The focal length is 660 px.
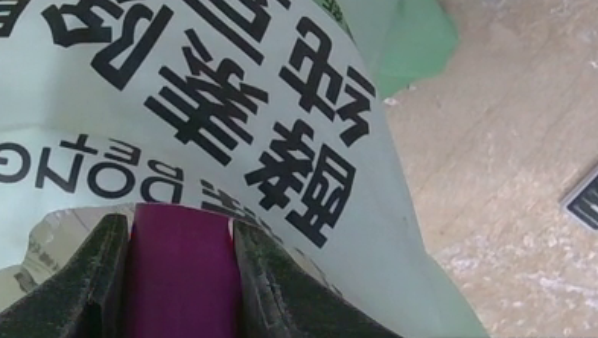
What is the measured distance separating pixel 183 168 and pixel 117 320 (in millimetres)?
33

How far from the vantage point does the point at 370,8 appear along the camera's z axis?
9.52 inches

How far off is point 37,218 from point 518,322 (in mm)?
303

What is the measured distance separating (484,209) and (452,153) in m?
0.032

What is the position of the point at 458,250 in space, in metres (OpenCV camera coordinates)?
(0.077, 0.040, 0.345)

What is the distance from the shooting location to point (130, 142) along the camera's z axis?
0.117 metres

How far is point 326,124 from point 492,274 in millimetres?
219

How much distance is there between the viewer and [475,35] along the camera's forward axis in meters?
0.306

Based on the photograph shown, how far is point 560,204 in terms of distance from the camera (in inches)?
12.83

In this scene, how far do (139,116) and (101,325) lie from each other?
47 millimetres

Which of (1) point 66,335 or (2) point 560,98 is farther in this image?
(2) point 560,98

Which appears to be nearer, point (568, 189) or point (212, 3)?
point (212, 3)

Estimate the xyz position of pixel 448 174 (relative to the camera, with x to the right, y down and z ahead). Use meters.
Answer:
(0.069, 0.002, 0.332)

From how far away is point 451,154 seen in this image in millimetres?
328

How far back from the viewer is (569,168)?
32.2 centimetres

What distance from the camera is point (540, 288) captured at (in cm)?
34.6

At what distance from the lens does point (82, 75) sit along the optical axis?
0.115 metres

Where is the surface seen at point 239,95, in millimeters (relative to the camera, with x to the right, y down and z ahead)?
(-13, -16, 140)

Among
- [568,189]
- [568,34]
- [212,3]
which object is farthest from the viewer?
[568,189]

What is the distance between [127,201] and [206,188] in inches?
0.83

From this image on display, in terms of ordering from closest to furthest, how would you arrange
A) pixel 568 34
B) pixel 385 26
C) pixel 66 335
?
pixel 66 335 < pixel 385 26 < pixel 568 34

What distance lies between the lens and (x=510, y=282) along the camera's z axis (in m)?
0.348

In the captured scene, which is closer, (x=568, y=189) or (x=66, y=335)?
(x=66, y=335)
